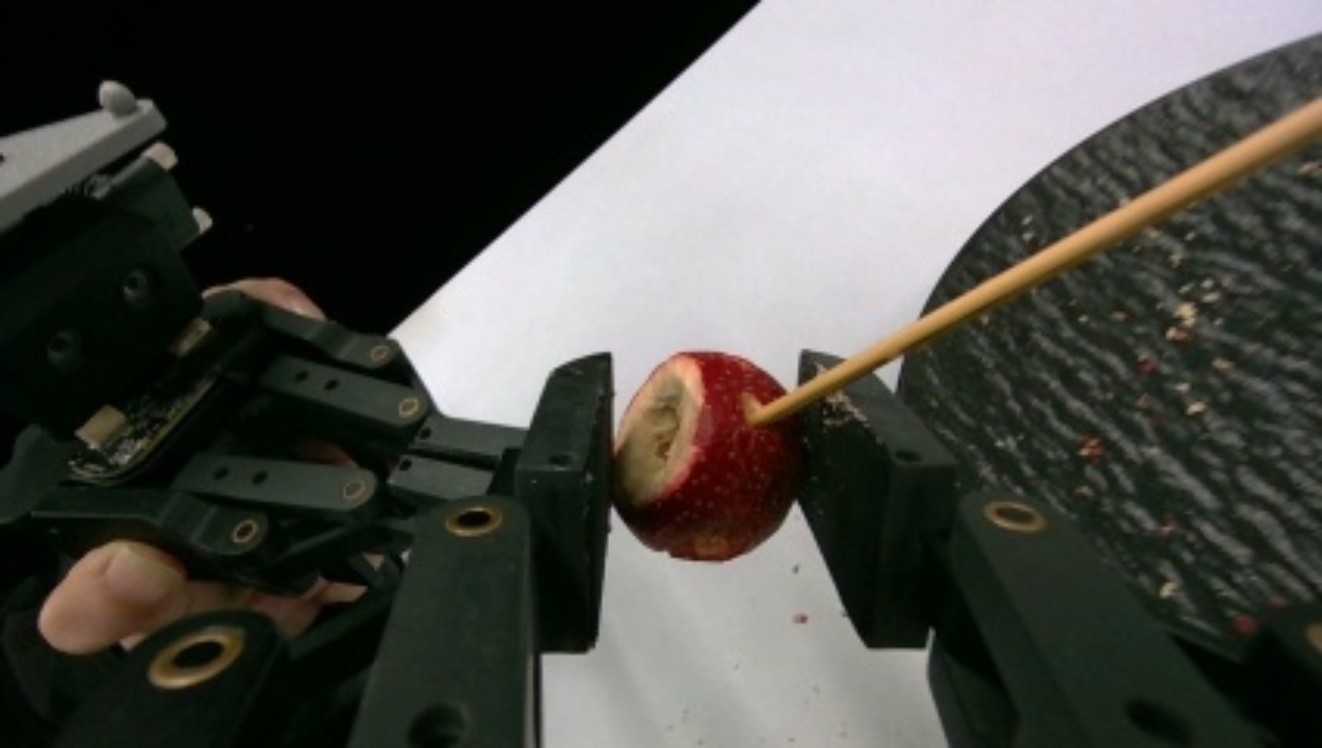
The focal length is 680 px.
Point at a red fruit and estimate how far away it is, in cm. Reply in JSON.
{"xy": [703, 465], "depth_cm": 8.6}
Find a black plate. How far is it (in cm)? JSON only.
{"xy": [1117, 397], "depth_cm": 15.8}
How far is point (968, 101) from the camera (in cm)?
27.2
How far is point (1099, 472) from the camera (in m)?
0.150
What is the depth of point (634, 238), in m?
0.354
